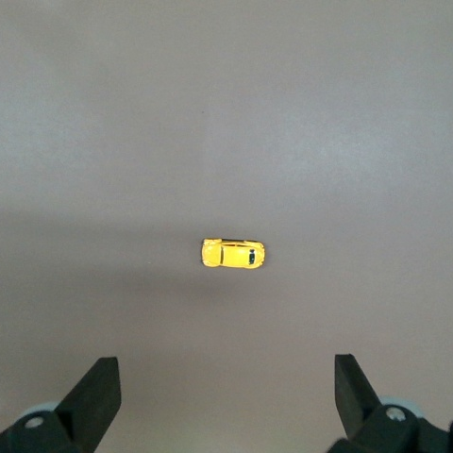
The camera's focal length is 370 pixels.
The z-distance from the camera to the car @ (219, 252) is 23.4 inches.
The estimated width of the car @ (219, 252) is 1.7 inches.
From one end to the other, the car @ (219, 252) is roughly 4.0 inches.
